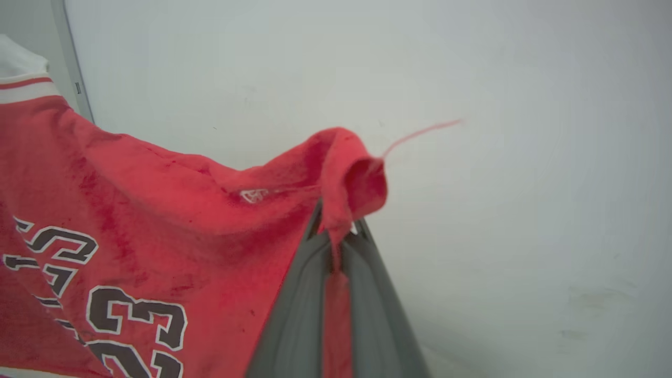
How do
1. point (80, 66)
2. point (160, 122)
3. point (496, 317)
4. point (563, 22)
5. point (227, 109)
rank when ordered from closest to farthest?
point (563, 22)
point (496, 317)
point (227, 109)
point (160, 122)
point (80, 66)

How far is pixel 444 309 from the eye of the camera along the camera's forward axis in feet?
1.750

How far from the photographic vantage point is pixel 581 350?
0.443 meters

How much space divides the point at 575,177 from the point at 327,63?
0.437m

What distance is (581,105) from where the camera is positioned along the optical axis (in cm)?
34.0

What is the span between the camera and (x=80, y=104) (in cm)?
84.3

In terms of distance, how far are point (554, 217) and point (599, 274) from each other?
123 mm

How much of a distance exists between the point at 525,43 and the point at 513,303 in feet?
1.447

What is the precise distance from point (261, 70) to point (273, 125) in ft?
0.369

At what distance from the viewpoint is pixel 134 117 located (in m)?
0.767

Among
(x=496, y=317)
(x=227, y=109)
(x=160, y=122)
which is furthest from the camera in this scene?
(x=160, y=122)

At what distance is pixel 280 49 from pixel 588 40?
47.9 centimetres

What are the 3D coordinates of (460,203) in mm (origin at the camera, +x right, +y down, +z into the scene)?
(221, 32, 452)

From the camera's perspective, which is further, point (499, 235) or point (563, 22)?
point (499, 235)

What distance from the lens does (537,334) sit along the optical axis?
46.8cm

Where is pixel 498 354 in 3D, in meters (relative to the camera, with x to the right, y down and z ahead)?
(0.339, 0.349, 0.514)

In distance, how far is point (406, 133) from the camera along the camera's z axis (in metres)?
0.450

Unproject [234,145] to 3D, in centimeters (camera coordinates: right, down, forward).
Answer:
(-24.3, -9.8, 62.1)

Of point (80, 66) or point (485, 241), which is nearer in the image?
point (485, 241)

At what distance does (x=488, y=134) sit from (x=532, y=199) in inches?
5.04

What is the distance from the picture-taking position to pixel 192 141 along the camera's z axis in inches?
26.91

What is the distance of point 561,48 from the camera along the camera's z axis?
1.083ft

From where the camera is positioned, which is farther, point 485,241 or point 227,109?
point 227,109
